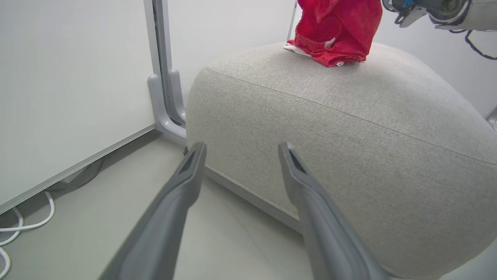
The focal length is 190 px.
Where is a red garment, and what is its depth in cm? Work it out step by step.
Pixel: (342, 20)
Edges: (296, 33), (374, 33)
Apparent span = 374 − 296 = 78 px
Physical span ≈ 13.9 cm
Distance = focal length × physical span / apparent span = 190 × 13.9 / 78 = 33.9 cm
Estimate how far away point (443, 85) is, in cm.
33.9
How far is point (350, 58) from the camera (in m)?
0.359
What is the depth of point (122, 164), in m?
0.584
